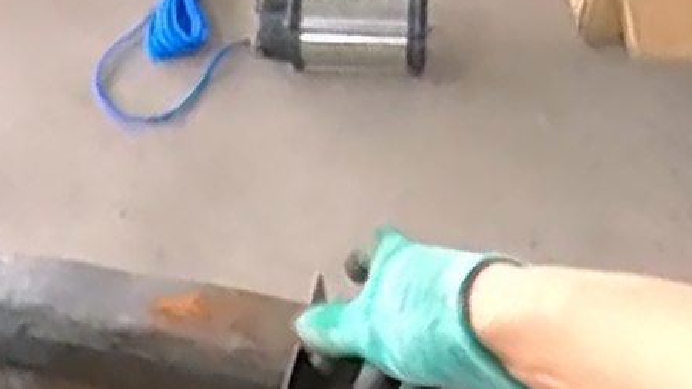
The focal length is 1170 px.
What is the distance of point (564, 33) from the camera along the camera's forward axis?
6.202 feet

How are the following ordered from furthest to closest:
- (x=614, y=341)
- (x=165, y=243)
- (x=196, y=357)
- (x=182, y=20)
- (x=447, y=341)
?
(x=182, y=20), (x=165, y=243), (x=196, y=357), (x=447, y=341), (x=614, y=341)

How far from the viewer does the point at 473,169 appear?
62.24 inches

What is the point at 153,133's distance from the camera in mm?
1632

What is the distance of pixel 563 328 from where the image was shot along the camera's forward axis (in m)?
0.473

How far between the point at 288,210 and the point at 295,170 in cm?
6.9

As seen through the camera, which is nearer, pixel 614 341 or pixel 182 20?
pixel 614 341

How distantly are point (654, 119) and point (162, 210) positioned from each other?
0.680m

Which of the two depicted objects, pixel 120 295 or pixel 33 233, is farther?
pixel 33 233

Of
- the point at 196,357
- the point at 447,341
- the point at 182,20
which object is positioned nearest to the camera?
the point at 447,341

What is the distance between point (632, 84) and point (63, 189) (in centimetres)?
79.0

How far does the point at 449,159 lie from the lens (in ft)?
5.213

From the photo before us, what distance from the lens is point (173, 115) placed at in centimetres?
170.4

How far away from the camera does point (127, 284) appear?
27.59 inches

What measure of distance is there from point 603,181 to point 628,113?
10.3 centimetres

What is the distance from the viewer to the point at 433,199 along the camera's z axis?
5.154 ft

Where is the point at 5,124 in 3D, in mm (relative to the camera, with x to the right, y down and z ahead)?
(-477, -98, 1633)

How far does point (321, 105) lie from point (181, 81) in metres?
0.220

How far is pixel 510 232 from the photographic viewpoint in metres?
1.552

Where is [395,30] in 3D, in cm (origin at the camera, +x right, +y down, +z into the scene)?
(7.2, -24.1, 170.8)

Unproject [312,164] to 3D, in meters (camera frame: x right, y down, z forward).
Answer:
(-0.047, -0.042, 1.623)

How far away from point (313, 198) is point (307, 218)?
0.120ft

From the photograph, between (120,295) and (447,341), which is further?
(120,295)
